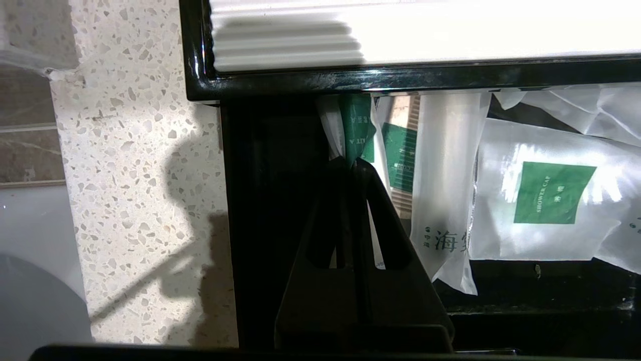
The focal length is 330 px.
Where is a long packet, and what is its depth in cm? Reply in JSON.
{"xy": [443, 191], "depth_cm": 14.4}
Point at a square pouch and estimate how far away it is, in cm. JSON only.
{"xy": [551, 195], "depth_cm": 15.1}
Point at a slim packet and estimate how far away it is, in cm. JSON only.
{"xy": [356, 127], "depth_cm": 13.1}
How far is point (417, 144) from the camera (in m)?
0.146
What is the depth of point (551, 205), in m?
0.152
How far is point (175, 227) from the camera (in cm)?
18.2
